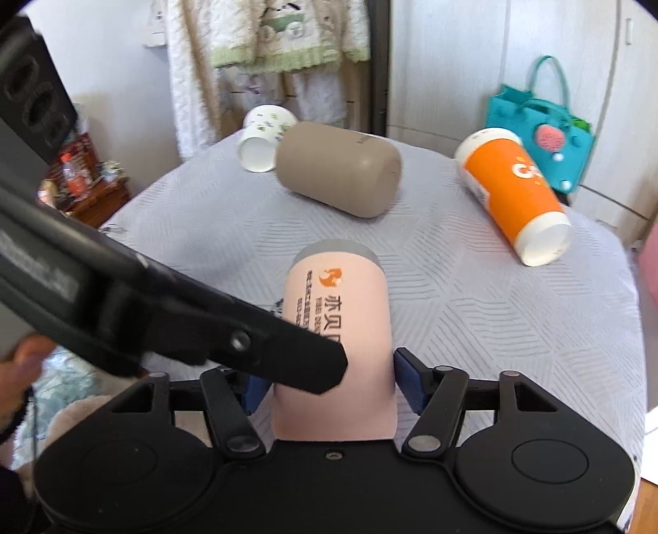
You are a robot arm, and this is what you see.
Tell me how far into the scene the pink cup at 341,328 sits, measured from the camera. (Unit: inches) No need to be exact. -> It's 5 inches away.
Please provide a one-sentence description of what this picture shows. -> A black gripper is positioned around a pink cylindrical container with a grey end on a cloth-covered surface, with a brown cylindrical container, an orange and white cup and a white patterned cup nearby, and a teal bag and pale cabinet doors in the background.
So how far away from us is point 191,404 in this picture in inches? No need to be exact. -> It's 3 inches away.
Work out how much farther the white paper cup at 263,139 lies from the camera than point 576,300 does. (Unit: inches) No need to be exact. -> 4 inches, approximately.
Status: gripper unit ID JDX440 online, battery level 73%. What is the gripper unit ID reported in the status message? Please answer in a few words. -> JDX440
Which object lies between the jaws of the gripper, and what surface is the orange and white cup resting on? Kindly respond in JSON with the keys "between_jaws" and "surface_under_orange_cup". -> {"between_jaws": "pink cylindrical container", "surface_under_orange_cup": "light grey textured cloth"}
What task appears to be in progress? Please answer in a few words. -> Grasping a pink cylindrical container.
